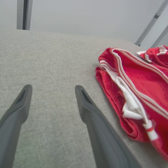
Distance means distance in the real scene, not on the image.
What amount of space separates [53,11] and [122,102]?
60.9cm

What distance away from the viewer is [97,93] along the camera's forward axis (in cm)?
18.5

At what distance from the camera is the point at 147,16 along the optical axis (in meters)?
1.014

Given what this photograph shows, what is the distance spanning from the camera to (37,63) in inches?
7.22

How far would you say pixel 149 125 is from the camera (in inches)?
6.02

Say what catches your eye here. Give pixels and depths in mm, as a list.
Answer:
- garment (151, 93): 188 mm

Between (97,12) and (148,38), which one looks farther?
(148,38)

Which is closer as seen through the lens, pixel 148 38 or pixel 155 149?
pixel 155 149

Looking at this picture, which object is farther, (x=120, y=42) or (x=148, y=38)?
(x=148, y=38)

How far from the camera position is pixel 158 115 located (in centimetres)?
15.8

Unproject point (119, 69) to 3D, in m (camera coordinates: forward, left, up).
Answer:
(0.198, -0.055, 0.023)

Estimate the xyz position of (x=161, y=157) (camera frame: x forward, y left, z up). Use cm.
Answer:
(15.7, -9.2, -8.8)

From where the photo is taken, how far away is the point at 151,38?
4.073ft

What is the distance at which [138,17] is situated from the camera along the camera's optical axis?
967 mm

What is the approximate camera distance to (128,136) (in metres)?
0.157

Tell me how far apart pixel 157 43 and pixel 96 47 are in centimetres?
117.5

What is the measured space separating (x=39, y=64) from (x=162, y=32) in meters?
1.320

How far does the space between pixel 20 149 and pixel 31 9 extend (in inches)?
24.55
